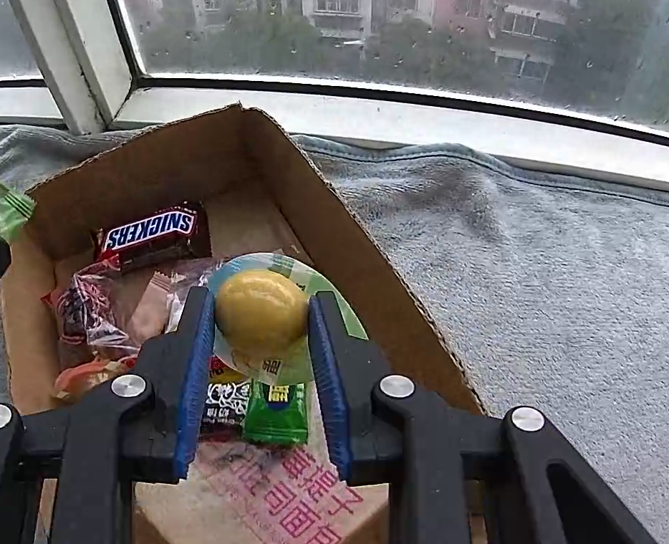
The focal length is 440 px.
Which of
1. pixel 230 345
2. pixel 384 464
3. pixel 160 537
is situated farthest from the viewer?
pixel 160 537

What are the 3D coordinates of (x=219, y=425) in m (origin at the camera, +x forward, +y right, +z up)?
(0.170, -0.044, -0.065)

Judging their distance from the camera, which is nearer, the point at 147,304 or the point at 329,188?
the point at 329,188

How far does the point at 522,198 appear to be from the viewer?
29.0 centimetres

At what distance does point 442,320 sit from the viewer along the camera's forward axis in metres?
0.248

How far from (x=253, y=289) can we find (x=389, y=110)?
0.232 meters

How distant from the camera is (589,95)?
28.2 centimetres

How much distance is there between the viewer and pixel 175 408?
0.077 m

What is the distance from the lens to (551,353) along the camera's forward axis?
237mm

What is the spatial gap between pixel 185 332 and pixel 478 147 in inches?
10.25

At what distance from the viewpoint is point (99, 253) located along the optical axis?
0.232 m

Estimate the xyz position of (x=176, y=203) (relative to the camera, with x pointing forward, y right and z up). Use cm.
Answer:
(26.9, -10.1, 4.3)

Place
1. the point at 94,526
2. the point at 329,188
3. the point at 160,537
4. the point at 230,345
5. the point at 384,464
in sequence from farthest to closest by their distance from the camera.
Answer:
the point at 329,188 > the point at 160,537 > the point at 230,345 > the point at 384,464 > the point at 94,526

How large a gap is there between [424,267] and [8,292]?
0.233 metres

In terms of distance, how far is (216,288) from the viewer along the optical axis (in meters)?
0.132

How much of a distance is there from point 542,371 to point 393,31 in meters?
0.235

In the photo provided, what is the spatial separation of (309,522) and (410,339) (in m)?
0.088

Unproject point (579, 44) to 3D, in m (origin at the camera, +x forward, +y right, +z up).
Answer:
(0.248, 0.182, 0.146)

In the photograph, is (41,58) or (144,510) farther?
(41,58)

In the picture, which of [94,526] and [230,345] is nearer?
[94,526]

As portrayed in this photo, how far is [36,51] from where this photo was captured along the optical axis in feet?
0.732

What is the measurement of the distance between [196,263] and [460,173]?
17.7 cm

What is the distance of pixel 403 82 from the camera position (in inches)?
11.83
